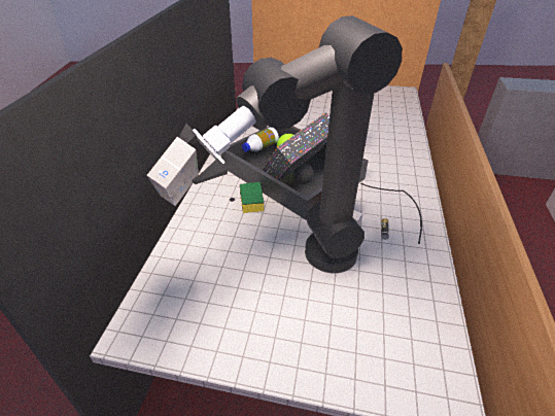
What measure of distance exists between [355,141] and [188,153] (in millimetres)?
341

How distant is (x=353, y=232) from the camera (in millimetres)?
939

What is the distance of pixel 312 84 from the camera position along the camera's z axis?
2.377 feet

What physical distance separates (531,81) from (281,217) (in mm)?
1992

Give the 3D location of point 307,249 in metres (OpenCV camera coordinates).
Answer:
(0.078, 0.110, 1.024)

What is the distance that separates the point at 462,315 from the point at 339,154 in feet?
1.57

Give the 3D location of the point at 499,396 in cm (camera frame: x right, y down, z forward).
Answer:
(50.1, 42.6, 89.9)

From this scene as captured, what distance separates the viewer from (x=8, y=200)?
706mm

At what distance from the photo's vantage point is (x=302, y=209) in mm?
1152

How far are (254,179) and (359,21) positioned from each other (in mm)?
650

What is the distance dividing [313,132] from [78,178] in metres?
0.67

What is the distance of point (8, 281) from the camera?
72.9cm

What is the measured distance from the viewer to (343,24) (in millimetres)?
702

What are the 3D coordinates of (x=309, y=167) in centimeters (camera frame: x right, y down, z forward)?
(10.3, -13.2, 126.6)

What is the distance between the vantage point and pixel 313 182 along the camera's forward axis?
1305mm

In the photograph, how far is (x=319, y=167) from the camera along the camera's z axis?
4.514 ft

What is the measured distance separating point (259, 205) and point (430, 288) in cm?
51.8

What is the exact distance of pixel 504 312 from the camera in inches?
36.72
